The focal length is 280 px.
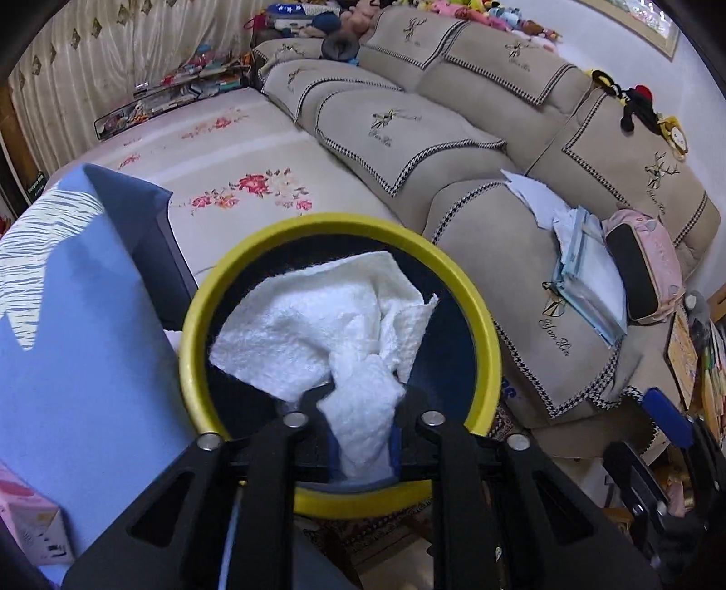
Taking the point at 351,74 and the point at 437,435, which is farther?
the point at 351,74

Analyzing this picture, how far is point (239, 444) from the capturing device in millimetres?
75

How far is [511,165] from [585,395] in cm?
86.2

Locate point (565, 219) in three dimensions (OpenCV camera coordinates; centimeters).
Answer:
(56.0, -22.0, 59.7)

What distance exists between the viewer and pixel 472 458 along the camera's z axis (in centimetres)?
6.1

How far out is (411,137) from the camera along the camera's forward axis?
2.490ft

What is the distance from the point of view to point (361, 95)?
90.5 centimetres

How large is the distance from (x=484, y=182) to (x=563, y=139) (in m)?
0.519

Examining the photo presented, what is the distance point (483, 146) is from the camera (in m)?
0.833

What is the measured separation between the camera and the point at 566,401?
20.69 inches

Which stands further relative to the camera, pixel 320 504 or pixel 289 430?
pixel 320 504

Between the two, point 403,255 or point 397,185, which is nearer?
point 403,255

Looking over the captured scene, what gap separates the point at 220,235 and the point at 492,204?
0.821m

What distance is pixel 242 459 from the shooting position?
0.229 feet

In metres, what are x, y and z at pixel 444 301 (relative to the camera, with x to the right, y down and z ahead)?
(0.077, 0.001, 0.253)

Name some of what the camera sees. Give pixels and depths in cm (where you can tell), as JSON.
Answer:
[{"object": "pink box", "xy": [27, 522]}, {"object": "blue-clothed table", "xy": [68, 318]}, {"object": "yellow-rimmed dark trash bin", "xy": [481, 327], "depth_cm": 21.6}, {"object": "crumpled white paper towel", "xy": [327, 327]}]

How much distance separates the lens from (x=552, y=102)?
0.715 metres

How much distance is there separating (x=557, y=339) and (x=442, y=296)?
1.607ft
